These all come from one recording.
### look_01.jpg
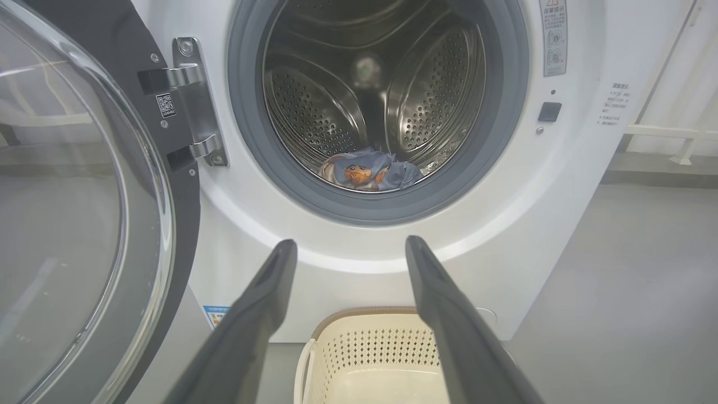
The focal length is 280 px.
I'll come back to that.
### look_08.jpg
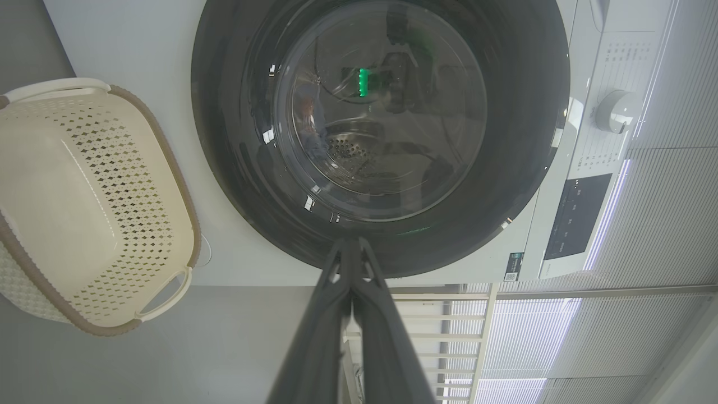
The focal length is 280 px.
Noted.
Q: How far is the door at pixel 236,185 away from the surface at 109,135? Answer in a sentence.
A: It comes to 212 mm.
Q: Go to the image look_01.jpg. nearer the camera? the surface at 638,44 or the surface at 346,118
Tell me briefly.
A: The surface at 638,44.
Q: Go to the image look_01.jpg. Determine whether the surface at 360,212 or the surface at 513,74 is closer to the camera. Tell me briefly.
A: The surface at 513,74.
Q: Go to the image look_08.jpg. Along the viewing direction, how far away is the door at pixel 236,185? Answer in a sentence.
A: It's roughly 404 mm from the lens.
